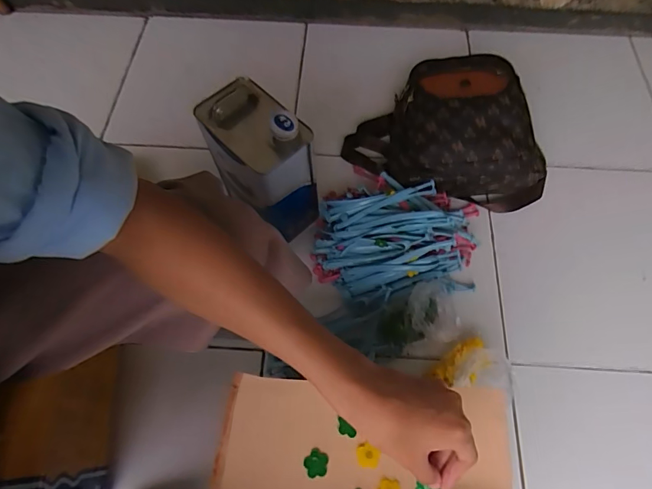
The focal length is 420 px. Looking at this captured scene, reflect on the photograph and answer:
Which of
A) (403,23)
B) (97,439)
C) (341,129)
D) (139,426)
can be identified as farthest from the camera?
(341,129)

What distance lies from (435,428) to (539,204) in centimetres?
61.1

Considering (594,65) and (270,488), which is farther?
(594,65)

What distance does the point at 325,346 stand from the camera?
1.008 feet

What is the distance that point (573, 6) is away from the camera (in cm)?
91.5

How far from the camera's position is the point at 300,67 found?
42.33 inches

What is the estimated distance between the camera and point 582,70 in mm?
1010

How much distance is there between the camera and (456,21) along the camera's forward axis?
966 millimetres

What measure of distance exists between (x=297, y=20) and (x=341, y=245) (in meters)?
0.607

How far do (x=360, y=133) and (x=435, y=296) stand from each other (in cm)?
36.2

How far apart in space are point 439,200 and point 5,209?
64.8 cm

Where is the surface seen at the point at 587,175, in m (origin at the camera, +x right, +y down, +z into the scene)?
(0.509, -0.134, 0.802)

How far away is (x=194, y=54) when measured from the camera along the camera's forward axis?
1.062 m

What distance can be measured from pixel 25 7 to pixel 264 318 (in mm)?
1123

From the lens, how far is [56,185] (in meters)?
0.234

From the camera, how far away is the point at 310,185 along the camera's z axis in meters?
0.685

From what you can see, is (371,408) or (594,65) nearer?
(371,408)

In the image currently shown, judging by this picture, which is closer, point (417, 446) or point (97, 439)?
point (417, 446)

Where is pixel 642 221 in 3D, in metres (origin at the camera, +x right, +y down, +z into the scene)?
(0.567, -0.042, 0.741)

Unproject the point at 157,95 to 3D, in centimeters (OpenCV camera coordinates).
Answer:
(-45.6, -40.8, 114.8)

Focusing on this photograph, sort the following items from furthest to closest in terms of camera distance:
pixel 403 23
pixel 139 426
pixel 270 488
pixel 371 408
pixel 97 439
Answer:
pixel 403 23 → pixel 139 426 → pixel 97 439 → pixel 270 488 → pixel 371 408

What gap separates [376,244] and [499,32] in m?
0.669

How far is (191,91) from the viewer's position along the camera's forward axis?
1141mm
